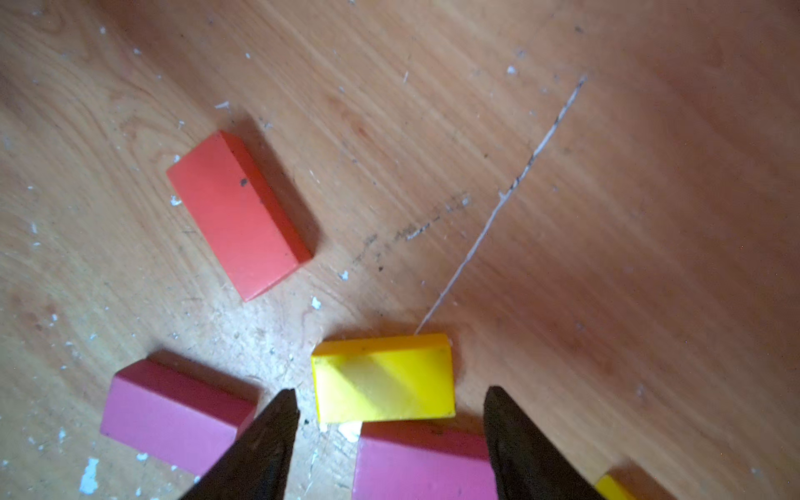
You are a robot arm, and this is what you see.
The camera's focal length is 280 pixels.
Before I go further, how long is the yellow block at (379, 379), in centimetres? Answer in a sentence.
I'd put the yellow block at (379, 379) at 5.8 centimetres.

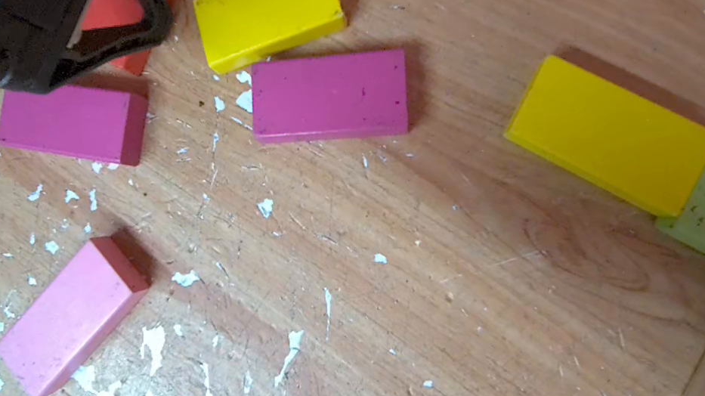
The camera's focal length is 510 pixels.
Before I go further, how long is the magenta block at (338, 96), in centimetres? Answer in a sentence.
I'd put the magenta block at (338, 96) at 6.1 centimetres.

